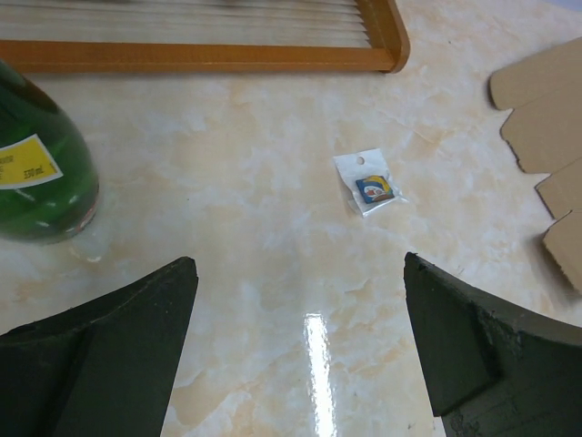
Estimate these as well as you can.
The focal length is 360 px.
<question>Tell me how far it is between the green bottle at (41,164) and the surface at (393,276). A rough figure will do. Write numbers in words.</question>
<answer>Twenty-six centimetres</answer>
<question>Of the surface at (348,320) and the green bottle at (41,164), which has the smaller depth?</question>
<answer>The green bottle at (41,164)</answer>
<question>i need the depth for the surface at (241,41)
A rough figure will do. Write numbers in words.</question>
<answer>Thirty-two centimetres</answer>
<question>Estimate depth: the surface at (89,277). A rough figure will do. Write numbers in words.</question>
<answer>Twenty-three centimetres</answer>
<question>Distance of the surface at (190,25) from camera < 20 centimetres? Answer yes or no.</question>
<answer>No</answer>
